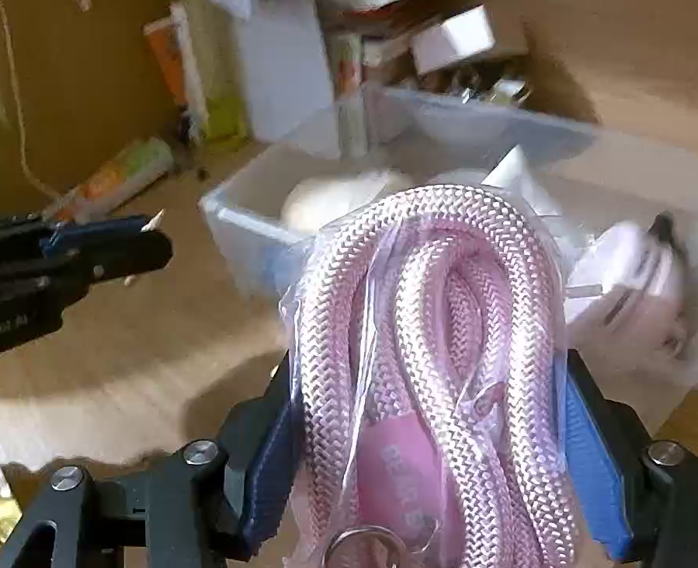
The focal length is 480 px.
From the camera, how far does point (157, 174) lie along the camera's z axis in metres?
0.43

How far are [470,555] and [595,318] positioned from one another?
0.344ft

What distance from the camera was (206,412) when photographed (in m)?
0.25

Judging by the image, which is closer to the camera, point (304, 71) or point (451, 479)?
point (451, 479)

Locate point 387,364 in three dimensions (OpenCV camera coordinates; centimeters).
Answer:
(0.8, 1.8, 10.4)

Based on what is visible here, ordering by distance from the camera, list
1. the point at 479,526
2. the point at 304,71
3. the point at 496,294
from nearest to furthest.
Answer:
the point at 479,526, the point at 496,294, the point at 304,71

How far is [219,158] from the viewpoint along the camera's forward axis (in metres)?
0.45

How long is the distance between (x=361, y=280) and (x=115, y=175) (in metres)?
0.40

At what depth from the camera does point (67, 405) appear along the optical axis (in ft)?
0.88

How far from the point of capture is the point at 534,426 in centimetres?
9.2

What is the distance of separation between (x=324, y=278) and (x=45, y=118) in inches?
17.06

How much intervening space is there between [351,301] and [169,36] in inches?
18.24

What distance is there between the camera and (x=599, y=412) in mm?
80

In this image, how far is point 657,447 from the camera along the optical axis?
0.07 metres

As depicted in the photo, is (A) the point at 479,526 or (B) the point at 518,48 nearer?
(A) the point at 479,526

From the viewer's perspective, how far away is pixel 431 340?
0.341ft

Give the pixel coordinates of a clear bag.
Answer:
(438, 401)

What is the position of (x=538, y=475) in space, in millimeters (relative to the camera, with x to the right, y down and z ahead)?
(37, 40, 88)
